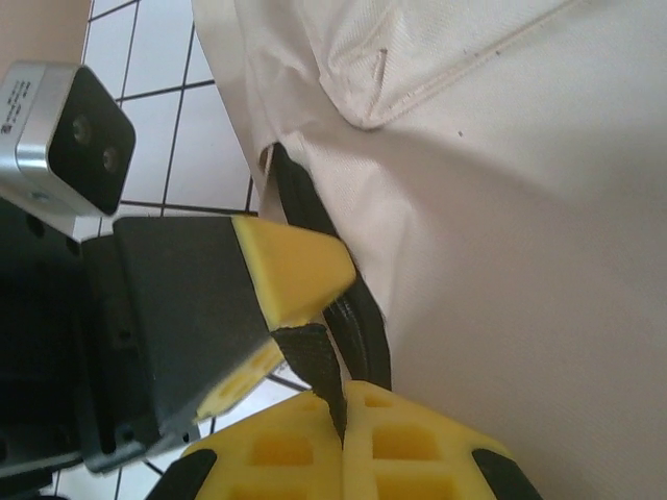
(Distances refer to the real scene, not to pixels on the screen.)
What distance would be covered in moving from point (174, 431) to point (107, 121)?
0.117 meters

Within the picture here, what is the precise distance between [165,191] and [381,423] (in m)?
0.318

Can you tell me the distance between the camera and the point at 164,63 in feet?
1.183

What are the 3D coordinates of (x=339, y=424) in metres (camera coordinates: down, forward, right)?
(0.028, 0.069, 0.001)

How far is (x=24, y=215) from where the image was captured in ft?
0.340

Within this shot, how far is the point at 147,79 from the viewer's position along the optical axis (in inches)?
14.72

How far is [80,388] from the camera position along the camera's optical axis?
0.107 metres

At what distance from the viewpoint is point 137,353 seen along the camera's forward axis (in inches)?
4.37

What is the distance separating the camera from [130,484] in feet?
1.061

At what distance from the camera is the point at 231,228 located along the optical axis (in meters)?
0.115

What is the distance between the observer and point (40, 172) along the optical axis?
0.415 ft

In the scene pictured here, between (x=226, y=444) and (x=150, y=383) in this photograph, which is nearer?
(x=226, y=444)

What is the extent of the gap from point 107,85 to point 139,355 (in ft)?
1.354

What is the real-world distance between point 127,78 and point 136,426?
0.390 meters

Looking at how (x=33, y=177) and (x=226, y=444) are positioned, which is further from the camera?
(x=33, y=177)

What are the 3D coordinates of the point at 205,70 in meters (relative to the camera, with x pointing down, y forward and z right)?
(-0.146, 0.325, -0.101)

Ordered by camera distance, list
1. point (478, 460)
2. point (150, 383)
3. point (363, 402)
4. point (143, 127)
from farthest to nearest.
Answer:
point (143, 127), point (150, 383), point (363, 402), point (478, 460)

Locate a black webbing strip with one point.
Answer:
(313, 361)
